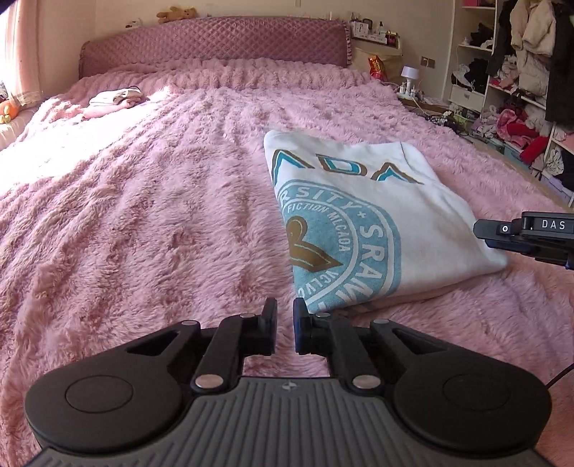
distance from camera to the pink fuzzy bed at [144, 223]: 0.265 metres
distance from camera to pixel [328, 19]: 1.580 metres
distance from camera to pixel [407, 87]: 1.266 metres
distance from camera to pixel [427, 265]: 0.211 metres
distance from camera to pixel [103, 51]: 1.227 metres
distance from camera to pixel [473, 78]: 1.738 metres
